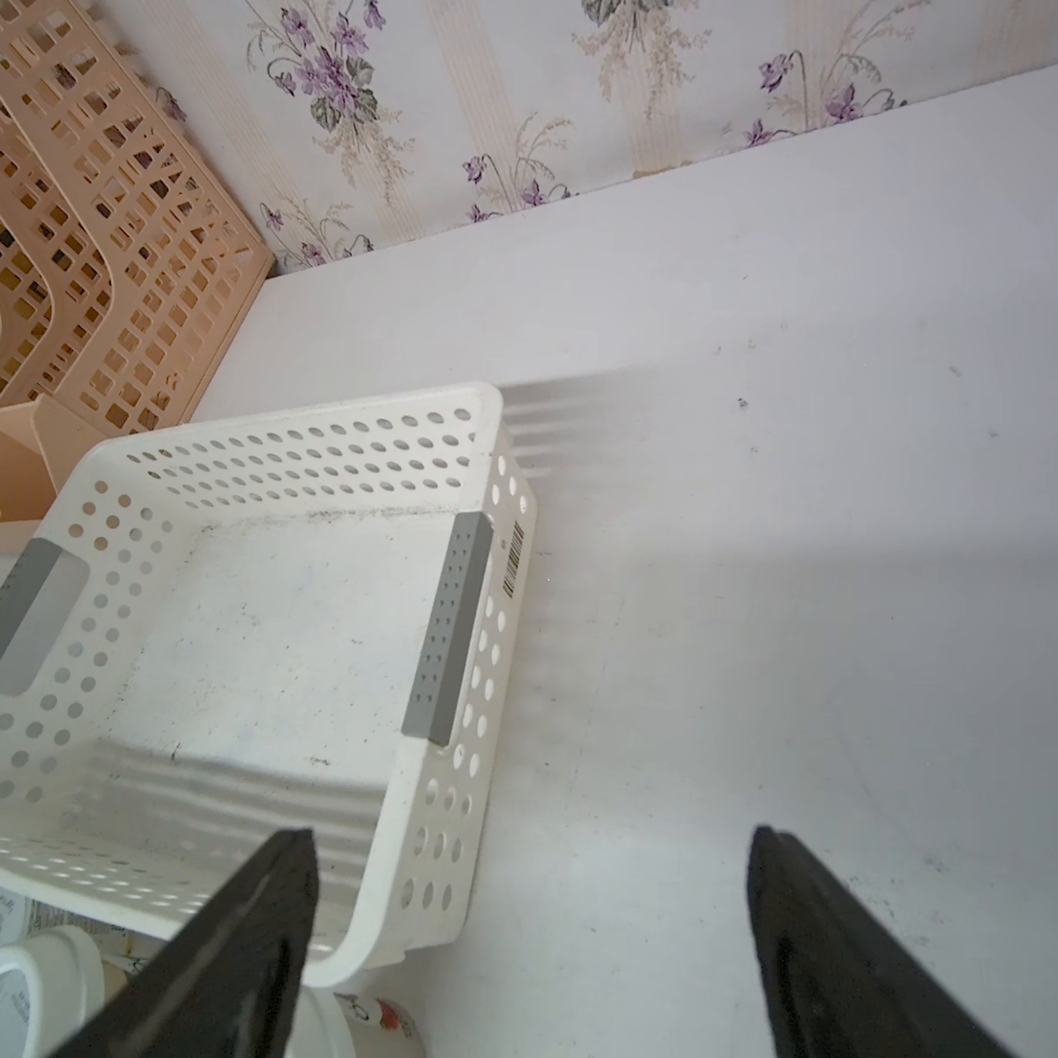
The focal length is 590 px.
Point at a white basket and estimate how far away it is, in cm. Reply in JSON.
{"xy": [188, 696], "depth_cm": 35.5}
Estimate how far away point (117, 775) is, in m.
0.344
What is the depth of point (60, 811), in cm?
34.2
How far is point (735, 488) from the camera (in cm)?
28.8
